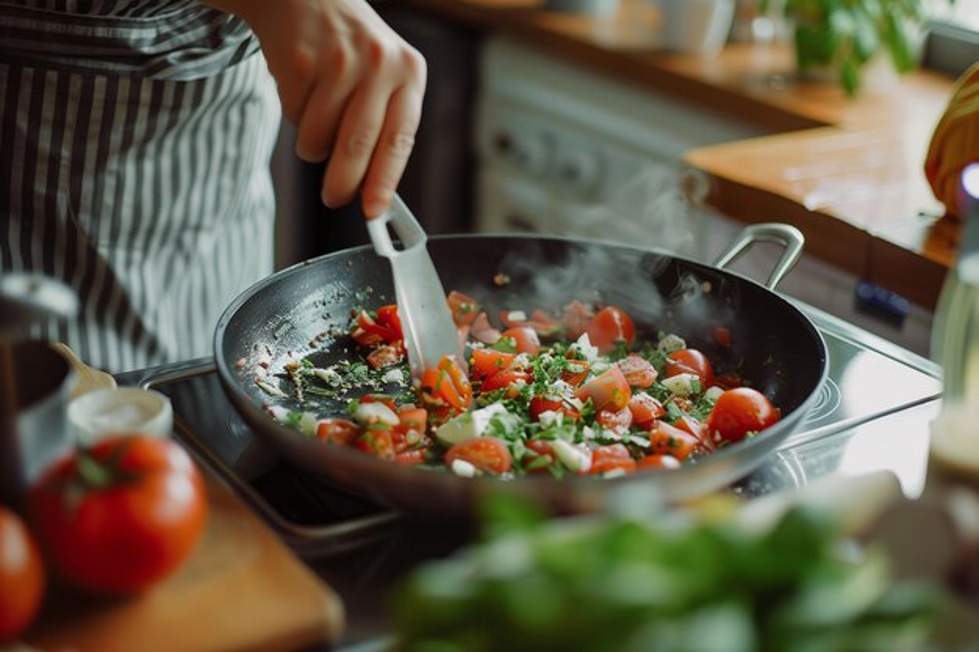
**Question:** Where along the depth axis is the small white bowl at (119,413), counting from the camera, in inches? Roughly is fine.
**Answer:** By my estimate, the small white bowl at (119,413) is 37 inches from the camera.

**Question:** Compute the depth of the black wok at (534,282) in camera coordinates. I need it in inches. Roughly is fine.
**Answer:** From where the picture was taken, the black wok at (534,282) is about 46 inches away.

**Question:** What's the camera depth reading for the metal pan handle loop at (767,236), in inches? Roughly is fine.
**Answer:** In camera coordinates, the metal pan handle loop at (767,236) has a depth of 44 inches.

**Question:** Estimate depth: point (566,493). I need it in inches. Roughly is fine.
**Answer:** Along the camera's viewing axis, point (566,493) is 34 inches out.

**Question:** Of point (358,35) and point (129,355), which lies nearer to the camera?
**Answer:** Of point (358,35) and point (129,355), the one in front from the camera's view is point (358,35).

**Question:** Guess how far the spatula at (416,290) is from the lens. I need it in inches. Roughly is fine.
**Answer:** The camera sees the spatula at (416,290) at a depth of 41 inches.

